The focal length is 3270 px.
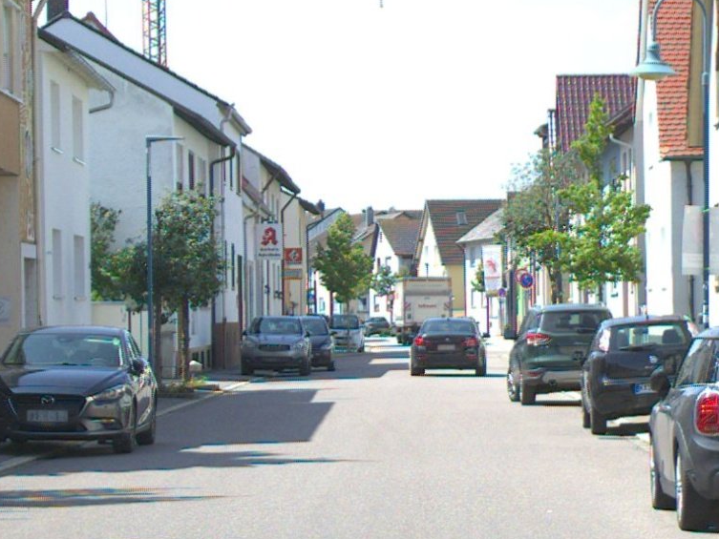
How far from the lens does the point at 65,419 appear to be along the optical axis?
36.9 meters

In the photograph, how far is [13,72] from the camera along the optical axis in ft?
172

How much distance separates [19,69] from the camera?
5398cm

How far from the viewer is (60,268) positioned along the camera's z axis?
5968cm

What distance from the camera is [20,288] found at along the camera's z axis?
5716 cm
